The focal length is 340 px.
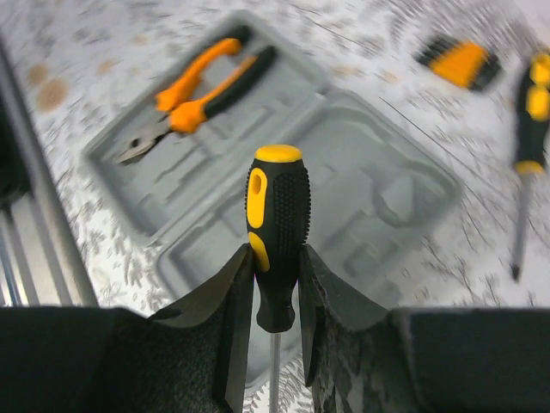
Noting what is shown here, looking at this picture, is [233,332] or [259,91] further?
[259,91]

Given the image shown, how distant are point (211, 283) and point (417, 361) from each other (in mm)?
75

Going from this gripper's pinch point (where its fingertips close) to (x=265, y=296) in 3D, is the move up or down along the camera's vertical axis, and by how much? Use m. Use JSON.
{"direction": "down", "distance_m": 0.019}

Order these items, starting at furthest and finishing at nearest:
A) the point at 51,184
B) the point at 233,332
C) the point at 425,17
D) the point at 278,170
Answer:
the point at 51,184 → the point at 425,17 → the point at 278,170 → the point at 233,332

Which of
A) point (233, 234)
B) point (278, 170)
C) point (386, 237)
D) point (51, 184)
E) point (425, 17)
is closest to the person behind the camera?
point (278, 170)

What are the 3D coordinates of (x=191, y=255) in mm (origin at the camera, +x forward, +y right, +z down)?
(265, -68, 35)

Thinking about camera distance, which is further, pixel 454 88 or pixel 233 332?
pixel 454 88

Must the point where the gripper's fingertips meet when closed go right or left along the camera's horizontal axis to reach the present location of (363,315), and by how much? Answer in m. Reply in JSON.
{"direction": "right", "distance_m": 0.019}

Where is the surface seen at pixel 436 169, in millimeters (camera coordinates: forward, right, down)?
(237, 113, -29)

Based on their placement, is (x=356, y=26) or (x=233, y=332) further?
(x=356, y=26)

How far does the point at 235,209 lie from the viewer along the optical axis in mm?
261

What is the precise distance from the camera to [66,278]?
0.959ft

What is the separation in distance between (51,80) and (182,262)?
272 millimetres

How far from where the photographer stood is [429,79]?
0.861 feet

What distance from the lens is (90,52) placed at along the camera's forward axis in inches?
14.22

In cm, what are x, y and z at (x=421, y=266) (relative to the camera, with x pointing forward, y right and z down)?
(22.8, 9.8, 3.8)

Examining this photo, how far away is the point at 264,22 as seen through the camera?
299 millimetres

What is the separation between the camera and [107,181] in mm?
298

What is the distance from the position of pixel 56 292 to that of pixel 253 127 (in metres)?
0.22

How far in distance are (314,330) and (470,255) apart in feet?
0.59

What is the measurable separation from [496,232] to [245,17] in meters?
0.27

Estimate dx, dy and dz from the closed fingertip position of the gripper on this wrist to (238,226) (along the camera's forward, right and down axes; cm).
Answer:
(10.9, -3.0, -0.6)

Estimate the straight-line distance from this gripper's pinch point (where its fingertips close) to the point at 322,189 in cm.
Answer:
11.7

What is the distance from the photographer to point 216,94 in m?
0.28

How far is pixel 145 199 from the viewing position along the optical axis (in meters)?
0.29

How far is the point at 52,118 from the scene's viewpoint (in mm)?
348

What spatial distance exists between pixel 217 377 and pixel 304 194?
0.247 ft
